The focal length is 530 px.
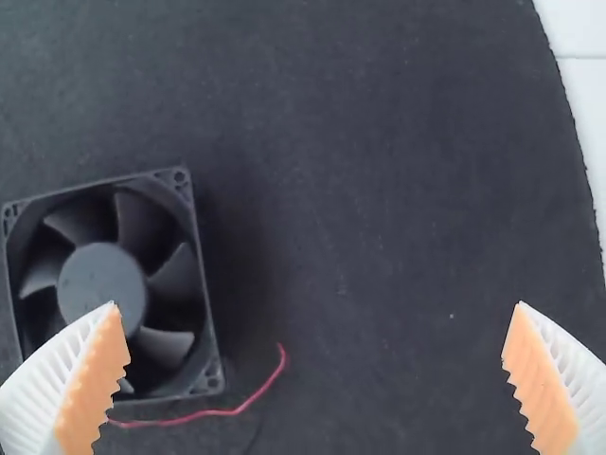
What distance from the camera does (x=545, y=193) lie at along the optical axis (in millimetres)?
250

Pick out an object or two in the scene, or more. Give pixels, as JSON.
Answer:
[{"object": "thin red wire", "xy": [238, 409]}, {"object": "fan", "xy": [109, 276]}]

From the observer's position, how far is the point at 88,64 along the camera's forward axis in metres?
0.24

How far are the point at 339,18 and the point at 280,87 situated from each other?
52mm

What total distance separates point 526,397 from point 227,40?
0.711 feet

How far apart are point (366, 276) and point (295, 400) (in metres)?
0.07

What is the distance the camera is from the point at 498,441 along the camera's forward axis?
0.24 metres

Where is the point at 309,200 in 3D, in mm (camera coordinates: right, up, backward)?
(-1, 18, -241)

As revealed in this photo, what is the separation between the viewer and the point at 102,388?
108 millimetres

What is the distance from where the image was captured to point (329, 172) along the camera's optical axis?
0.797ft

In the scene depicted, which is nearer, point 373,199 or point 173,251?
point 173,251

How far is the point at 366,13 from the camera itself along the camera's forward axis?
0.831ft

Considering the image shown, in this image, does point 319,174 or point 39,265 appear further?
point 319,174

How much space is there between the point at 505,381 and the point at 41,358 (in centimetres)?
21.6

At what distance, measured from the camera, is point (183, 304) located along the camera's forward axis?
198 mm

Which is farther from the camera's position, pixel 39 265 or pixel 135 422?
pixel 135 422

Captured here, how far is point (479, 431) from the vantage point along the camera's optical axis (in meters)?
0.24

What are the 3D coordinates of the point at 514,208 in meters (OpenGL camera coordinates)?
(0.104, 0.016, -0.248)
